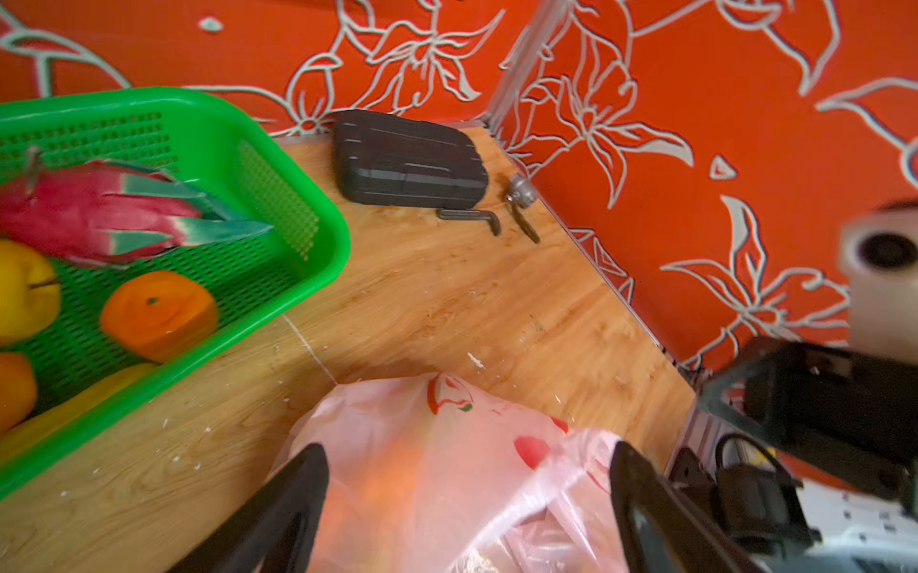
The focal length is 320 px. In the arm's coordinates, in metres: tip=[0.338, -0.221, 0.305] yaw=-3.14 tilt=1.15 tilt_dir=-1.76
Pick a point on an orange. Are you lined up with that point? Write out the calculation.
Orange: at (160, 309)
Going straight down, the gripper lands at: (360, 504)
Error right in the image ≈ -0.184 m
Error up in the image ≈ 0.130 m
Image right, in the arm's axes = (cos(yaw), sin(yaw)) = (cos(-3.14), sin(-3.14)) = (-1.000, -0.002)
Image up, in the arm's axes = (-sin(yaw), cos(yaw)) = (0.002, -1.000)
Move = error right · image right + error up · image up = -0.184 · (-1.000, -0.002) + 0.130 · (0.002, -1.000) = (0.184, -0.130) m
New position = tip + move = (0.338, -0.221) + (0.184, -0.130) = (0.522, -0.351) m
Distance to move = √(0.184² + (-0.130)²) = 0.225 m
Lined up (within 0.02 m)? 0.225 ≥ 0.02, so no
